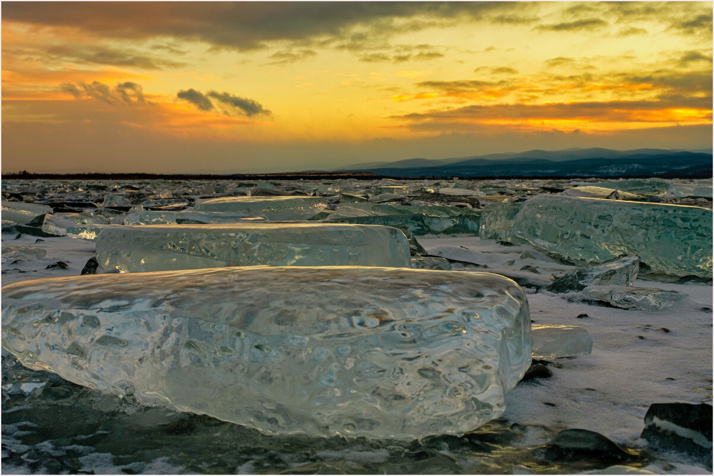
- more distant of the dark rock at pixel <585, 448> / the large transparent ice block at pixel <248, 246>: large transparent ice block
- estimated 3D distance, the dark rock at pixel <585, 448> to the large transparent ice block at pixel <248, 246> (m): 1.22
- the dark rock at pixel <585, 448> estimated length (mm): 173
